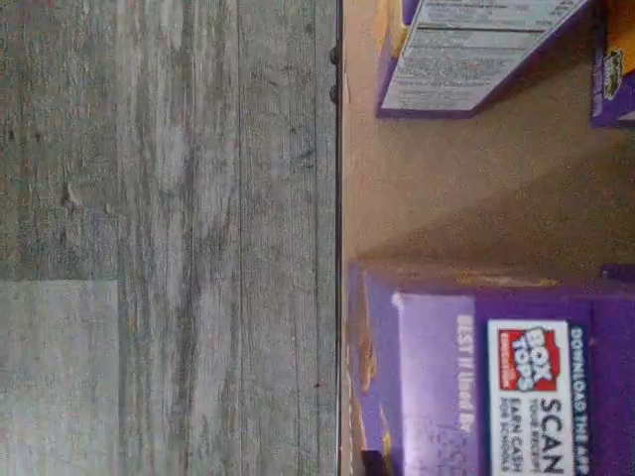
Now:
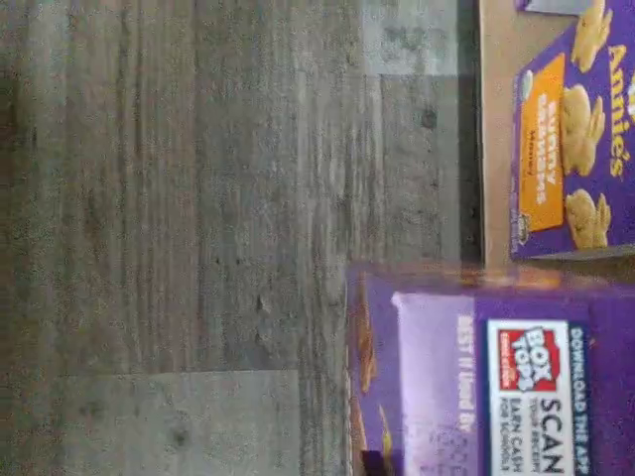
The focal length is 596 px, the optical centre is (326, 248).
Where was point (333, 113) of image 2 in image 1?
out of view
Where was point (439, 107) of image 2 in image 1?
out of view
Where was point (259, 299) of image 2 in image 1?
[65, 188]
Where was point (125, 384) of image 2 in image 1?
out of view
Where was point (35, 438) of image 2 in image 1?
out of view
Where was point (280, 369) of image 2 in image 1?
[94, 279]
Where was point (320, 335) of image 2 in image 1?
[148, 236]
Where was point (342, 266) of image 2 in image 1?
[179, 141]
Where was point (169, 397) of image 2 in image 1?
out of view
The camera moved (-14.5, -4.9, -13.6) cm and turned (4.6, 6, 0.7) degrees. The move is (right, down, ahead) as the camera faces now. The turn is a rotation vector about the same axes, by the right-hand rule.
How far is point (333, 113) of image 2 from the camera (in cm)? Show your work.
In image 1: out of view, so can't triangulate
Depth ≈ 50.9 cm
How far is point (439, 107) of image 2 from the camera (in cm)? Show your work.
In image 1: out of view, so can't triangulate
Depth ≈ 51.8 cm
